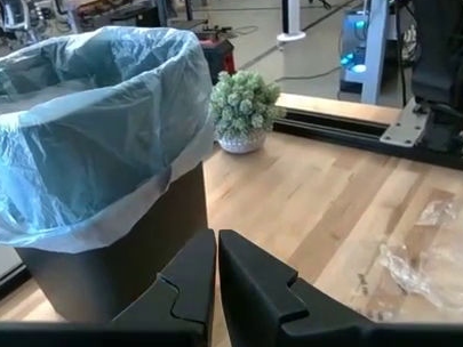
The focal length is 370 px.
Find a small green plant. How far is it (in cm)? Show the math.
Pixel: (246, 111)
Edges: (241, 71), (251, 132)
Apparent span = √((251 − 241)² + (132 − 71)²) = 62 px
True span ≈ 11.1 cm
Distance from the camera = focal length × true span / apparent span = 370 × 11.1 / 62 = 66.2 cm
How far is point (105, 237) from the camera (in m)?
0.26
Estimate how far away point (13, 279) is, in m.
0.49
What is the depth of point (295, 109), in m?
0.78
